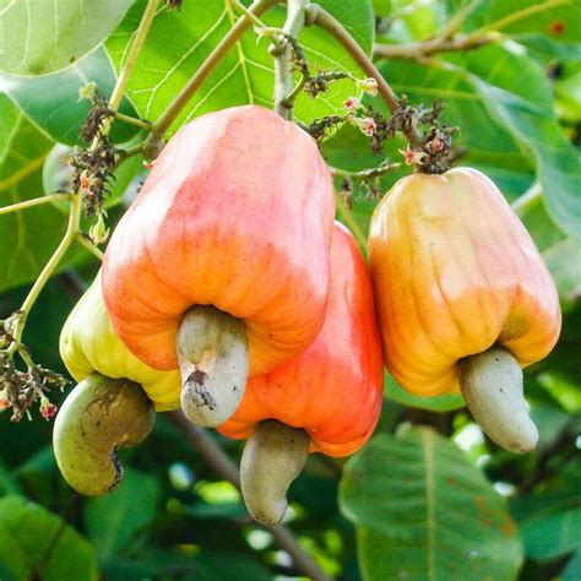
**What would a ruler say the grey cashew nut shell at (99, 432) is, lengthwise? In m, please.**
0.035 m.

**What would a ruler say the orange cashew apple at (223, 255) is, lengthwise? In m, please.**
0.084 m.

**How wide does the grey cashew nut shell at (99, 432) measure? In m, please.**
0.024 m.

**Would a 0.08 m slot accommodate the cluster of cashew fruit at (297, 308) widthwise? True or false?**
False.

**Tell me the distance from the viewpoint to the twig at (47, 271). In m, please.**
0.538 m.

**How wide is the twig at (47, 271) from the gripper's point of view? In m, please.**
0.003 m.

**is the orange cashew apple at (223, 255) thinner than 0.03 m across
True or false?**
False.

